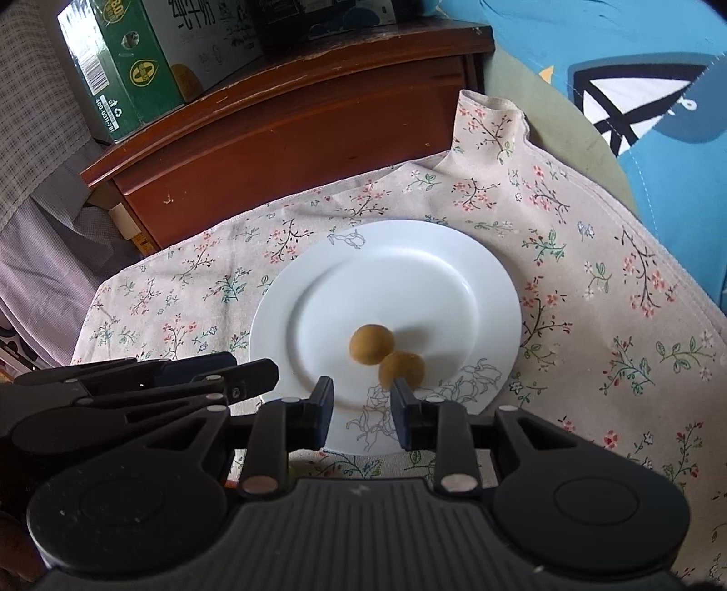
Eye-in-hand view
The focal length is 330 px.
<question>ok so pixel x=363, y=361 and pixel x=261, y=64, which one is further away from the camera in this shot
Tell me briefly.</question>
<answer>Pixel x=261, y=64, it's more distant.</answer>
<question>For this image, determine the depth of pixel x=536, y=281. Use meters. A rough figure will do. Tell me briefly.</question>
<answer>I'd estimate 0.25 m.</answer>
<question>how far pixel x=190, y=123 from pixel x=261, y=64
Use meters. A rough figure will do. Tell me briefly.</question>
<answer>approx 0.12 m</answer>
<question>What is the depth value of pixel x=173, y=276? Use meters. A rough figure will do. Tell me briefly.</question>
<answer>0.37 m.</answer>
<question>please estimate depth for pixel x=190, y=123
Use meters. A rough figure will do. Tell me briefly.</question>
<answer>That's 0.28 m.</answer>
<question>quick check: pixel x=450, y=410 or pixel x=534, y=539 closer to cam? Tell me briefly.</question>
<answer>It looks like pixel x=534, y=539 is nearer.</answer>
